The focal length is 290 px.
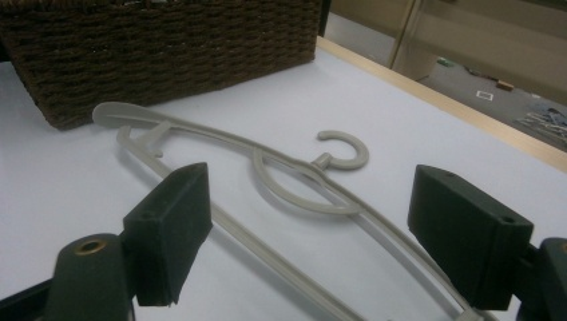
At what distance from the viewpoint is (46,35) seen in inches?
9.87

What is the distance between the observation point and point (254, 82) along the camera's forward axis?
1.365ft

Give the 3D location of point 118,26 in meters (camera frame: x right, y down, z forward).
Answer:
(-0.160, -0.131, 0.281)

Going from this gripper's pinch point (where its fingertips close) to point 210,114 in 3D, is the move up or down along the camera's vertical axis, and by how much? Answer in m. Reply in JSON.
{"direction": "up", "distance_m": 0.062}

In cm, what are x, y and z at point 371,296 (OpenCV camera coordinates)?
(6.1, 9.4, 20.1)

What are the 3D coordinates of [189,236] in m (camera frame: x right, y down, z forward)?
(-0.026, 0.021, 0.080)

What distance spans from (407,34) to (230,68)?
5.111 ft

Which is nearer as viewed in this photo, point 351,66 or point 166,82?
point 166,82

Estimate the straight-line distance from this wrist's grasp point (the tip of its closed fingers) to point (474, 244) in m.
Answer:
0.058

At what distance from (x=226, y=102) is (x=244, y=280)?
236mm

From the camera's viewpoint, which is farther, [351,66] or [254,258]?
[351,66]

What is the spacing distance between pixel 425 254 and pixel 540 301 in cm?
17.1

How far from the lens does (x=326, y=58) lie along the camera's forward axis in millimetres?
505

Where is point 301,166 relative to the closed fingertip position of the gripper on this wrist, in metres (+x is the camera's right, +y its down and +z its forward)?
(0.009, -0.001, 0.164)

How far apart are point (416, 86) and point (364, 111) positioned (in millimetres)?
178

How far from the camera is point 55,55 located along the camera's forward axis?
0.262 metres

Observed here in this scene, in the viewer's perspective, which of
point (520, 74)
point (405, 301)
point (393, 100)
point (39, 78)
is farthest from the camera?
point (520, 74)

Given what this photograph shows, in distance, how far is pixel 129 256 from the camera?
0.065m

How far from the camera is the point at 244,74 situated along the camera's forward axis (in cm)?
40.5

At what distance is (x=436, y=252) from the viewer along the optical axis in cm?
8.7

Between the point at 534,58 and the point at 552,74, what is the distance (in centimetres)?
9.8

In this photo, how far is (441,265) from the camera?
3.32 inches

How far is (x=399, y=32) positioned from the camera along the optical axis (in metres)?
1.636

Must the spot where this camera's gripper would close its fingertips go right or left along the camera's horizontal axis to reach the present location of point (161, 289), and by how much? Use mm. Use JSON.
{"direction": "left", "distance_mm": 37}

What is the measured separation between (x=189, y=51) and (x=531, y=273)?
0.355 metres

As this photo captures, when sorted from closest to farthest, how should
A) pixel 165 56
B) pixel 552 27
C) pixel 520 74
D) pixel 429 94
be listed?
pixel 165 56 → pixel 429 94 → pixel 552 27 → pixel 520 74

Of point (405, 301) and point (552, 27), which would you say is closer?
point (405, 301)
